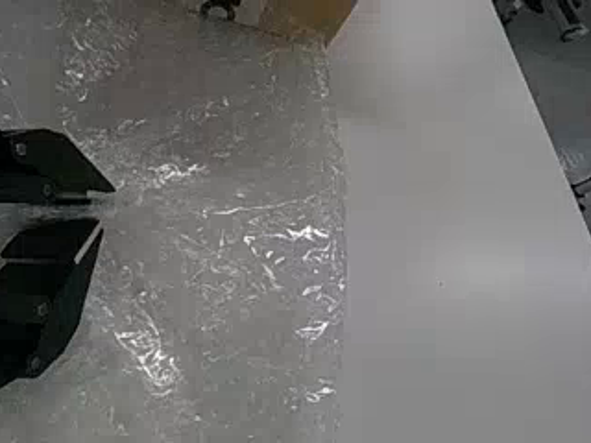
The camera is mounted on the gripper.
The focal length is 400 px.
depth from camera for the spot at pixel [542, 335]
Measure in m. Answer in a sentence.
The spot at pixel [542, 335] appears at a camera distance of 0.278m.
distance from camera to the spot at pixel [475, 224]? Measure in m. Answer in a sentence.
Along the camera's viewing axis, the spot at pixel [475, 224] is 0.291m out.
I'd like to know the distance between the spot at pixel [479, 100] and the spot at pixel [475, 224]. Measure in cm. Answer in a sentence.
In the real scene, the spot at pixel [479, 100] and the spot at pixel [475, 224] are separated by 12.9cm, point to point.
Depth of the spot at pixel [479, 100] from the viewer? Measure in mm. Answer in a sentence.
The depth of the spot at pixel [479, 100] is 355mm.
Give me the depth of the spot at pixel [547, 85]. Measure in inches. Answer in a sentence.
In camera coordinates, the spot at pixel [547, 85] has a depth of 93.9in.
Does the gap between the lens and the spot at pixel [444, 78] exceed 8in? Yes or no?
yes
